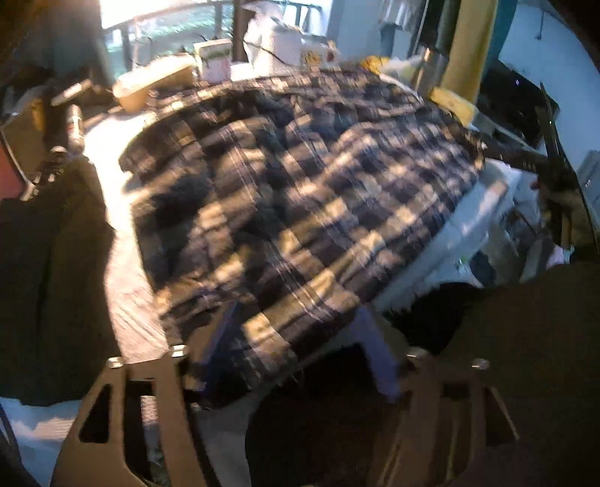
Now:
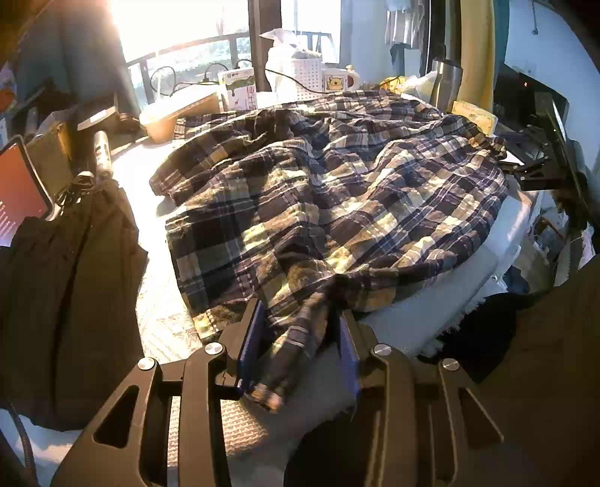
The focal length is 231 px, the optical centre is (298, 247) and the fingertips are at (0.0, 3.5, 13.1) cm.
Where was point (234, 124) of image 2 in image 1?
[202, 103]
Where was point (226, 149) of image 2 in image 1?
[192, 127]
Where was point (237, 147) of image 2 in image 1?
[202, 125]
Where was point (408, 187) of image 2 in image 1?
[365, 174]
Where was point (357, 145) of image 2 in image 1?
[322, 125]
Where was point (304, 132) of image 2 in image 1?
[269, 110]
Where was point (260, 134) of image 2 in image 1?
[225, 113]
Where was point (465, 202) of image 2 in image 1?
[423, 195]
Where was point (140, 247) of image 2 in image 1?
[108, 225]
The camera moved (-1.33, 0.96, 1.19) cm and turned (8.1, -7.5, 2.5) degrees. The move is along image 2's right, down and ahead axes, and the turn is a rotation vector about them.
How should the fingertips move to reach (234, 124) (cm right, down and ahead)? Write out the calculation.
Same point in image 1: (202, 103)
Lens distortion: too large to triangulate
Depth ≈ 20.5 cm
Right of the camera ≈ -6.5 cm
Down from the camera ≈ -12.6 cm
Offset = (right, down, depth) - fingertips = (-6.5, -12.6, 20.5) - (0.0, 3.5, 13.1) = (-6.5, -16.1, 7.4) cm
If I closed now, would that point be between the fingertips? no
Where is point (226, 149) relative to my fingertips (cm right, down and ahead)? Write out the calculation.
Same point in image 1: (192, 127)
Lens distortion: too large to triangulate
Depth ≈ 19.6 cm
Right of the camera ≈ -6.8 cm
Down from the camera ≈ -9.3 cm
Offset = (right, down, depth) - fingertips = (-6.8, -9.3, 19.6) - (0.0, 3.5, 13.1) = (-6.8, -12.8, 6.5) cm
If I closed now, would that point be between the fingertips? no
